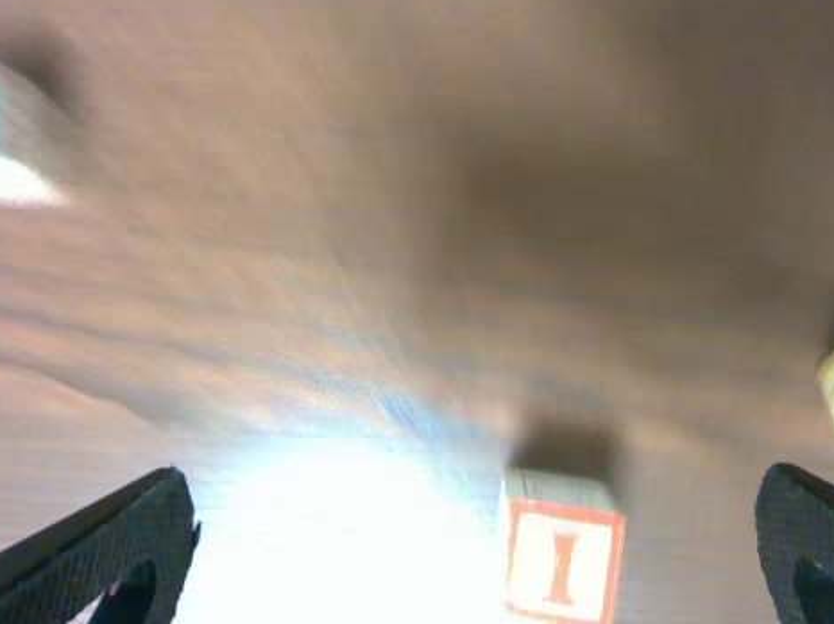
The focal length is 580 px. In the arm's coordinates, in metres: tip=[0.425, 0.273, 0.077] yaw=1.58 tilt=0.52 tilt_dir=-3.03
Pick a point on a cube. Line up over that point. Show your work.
Cube: pixel (564, 524)
Spot straight below the gripper: (482, 435)
Offset right in the picture ≈ 0.022 m
Offset up in the picture ≈ -0.019 m
Picture right, in the arm's axes = (cos(yaw), sin(yaw)) = (cos(1.58), sin(1.58)) = (-0.009, 1.000)
Picture up, in the arm's axes = (-sin(yaw), cos(yaw)) = (-1.000, -0.009)
Move = offset right × picture right + offset up × picture up = 0.022 × (-0.009, 1.000) + (-0.019) × (-1.000, -0.009) = (0.019, 0.022) m
Target = tip + move = (0.425, 0.273) + (0.019, 0.022) = (0.444, 0.295) m
Length of the move = √(0.019² + 0.022²) = 0.029 m
Lined up before the move (within 0.02 m)? 0.029 ≥ 0.02, so no
